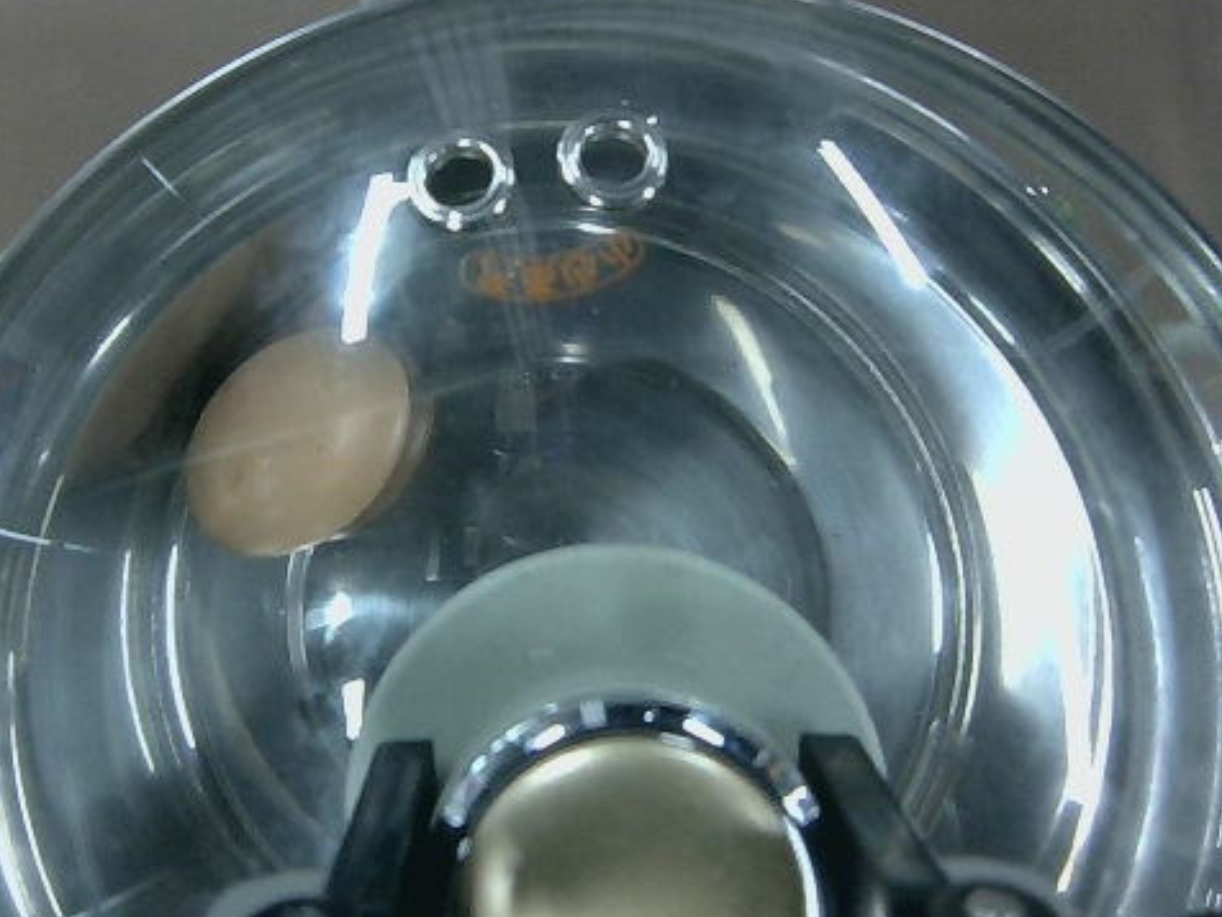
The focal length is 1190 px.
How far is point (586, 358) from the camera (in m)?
0.267
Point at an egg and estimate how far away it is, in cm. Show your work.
Position in the image: (301, 445)
Endpoints: (209, 533), (391, 352)
Size in the image = sqrt((391 - 209)^2 + (533 - 352)^2) = 257 px
True size ≈ 5.5 cm
Distance = focal length * true size / size in the image = 1190 * 5.5 / 257 = 25.5 cm
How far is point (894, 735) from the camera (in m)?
0.259
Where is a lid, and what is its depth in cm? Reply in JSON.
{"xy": [930, 345], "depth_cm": 23.8}
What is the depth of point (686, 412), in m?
0.267
